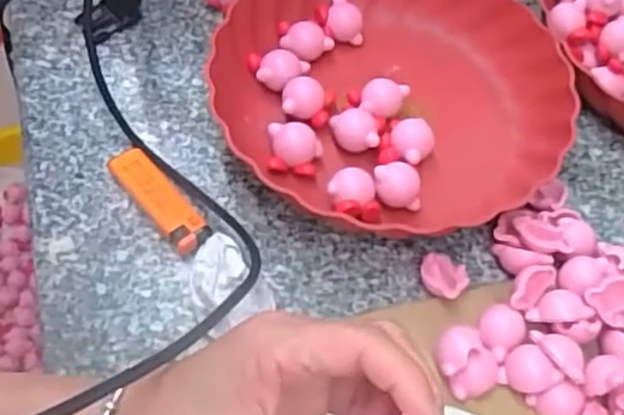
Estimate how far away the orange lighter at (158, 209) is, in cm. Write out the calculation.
Edges: (118, 153), (200, 245)
Actual size ≈ 7.7 cm
Apparent size = √((200 − 118)² + (245 − 153)²) = 123 px
Focal length ≈ 740 px
Distance from the camera = focal length × actual size ÷ apparent size = 740 × 7.7 ÷ 123 = 46.3 cm
